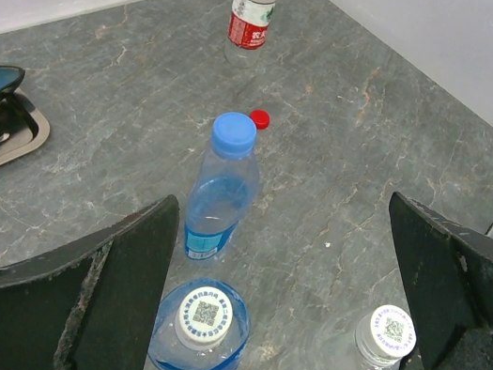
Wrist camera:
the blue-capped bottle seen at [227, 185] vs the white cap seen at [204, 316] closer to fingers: white cap
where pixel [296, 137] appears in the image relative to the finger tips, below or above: above
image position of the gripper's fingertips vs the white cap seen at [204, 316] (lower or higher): higher
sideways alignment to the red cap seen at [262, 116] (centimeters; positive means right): -4
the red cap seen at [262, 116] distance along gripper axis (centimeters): 33
